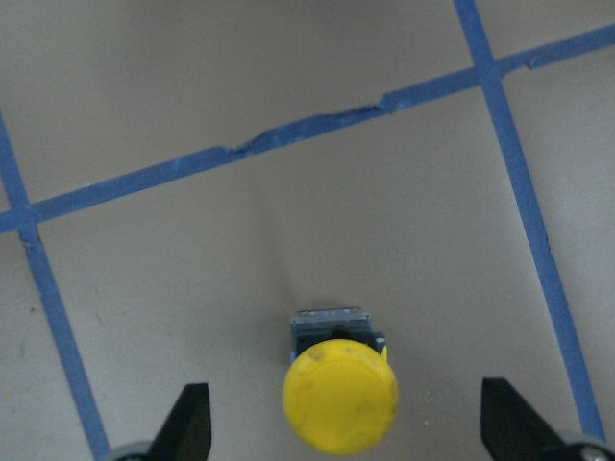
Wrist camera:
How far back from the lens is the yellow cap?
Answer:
14.3 cm
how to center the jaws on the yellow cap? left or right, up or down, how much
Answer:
0.2 cm to the left; 0.9 cm up
